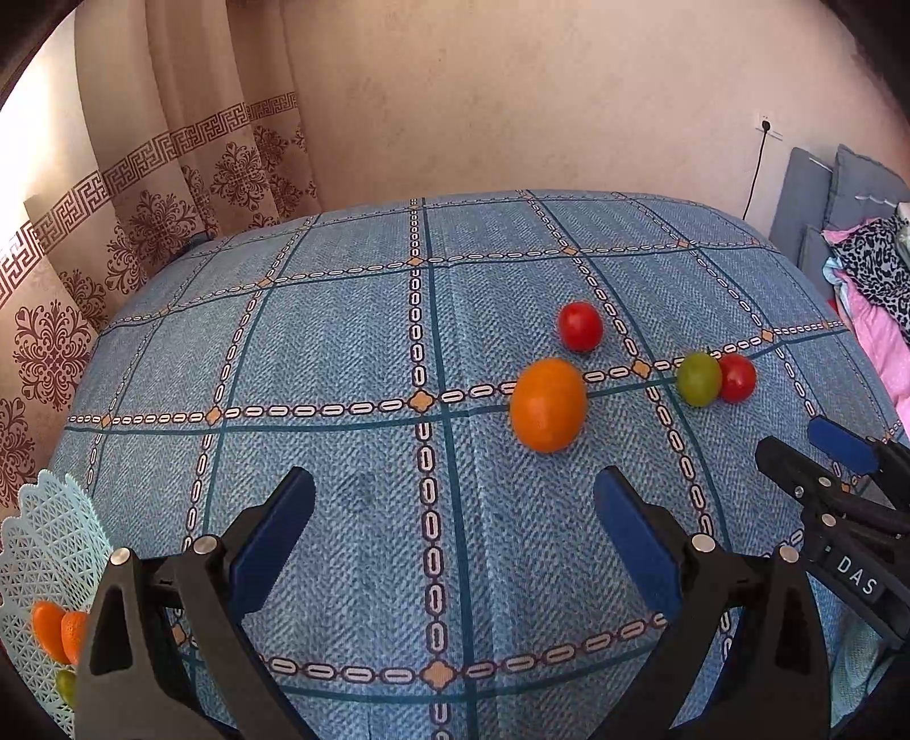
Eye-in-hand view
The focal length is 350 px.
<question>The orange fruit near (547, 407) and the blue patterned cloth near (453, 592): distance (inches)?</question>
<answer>3</answer>
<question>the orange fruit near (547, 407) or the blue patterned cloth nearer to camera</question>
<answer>blue patterned cloth</answer>
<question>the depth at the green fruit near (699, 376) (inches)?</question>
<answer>6</answer>
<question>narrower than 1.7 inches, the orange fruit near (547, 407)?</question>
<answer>yep</answer>
